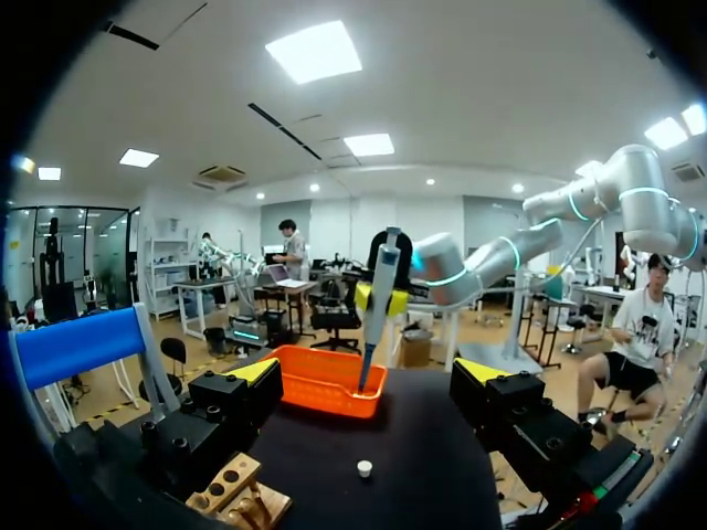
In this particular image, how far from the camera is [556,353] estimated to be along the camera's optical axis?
80.92 inches

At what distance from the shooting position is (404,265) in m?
0.356

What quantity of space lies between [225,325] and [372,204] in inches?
155.17

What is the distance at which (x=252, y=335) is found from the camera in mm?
2450

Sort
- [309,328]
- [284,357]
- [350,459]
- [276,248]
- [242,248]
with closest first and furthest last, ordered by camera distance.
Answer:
[350,459] → [284,357] → [242,248] → [309,328] → [276,248]

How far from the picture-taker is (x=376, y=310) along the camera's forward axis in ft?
0.888

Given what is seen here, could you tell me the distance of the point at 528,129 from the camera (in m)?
1.842

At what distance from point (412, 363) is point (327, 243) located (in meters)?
3.994

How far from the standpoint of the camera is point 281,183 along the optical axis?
4194 millimetres

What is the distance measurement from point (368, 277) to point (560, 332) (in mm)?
4035

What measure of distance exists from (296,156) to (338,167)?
82.1 cm

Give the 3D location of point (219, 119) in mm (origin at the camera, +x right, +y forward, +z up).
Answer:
(-1591, 1776, 1712)

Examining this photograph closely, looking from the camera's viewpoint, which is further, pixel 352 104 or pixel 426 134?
pixel 426 134

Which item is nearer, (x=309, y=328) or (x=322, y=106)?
(x=322, y=106)

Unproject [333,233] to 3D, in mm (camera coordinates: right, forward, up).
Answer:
(-747, 5525, 1007)

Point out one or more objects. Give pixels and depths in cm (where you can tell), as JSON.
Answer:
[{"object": "bin", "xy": [326, 381]}, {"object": "pipette", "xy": [378, 292], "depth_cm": 26.9}]

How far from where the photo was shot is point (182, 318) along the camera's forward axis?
2603mm

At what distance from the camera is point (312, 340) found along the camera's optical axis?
285.6 cm
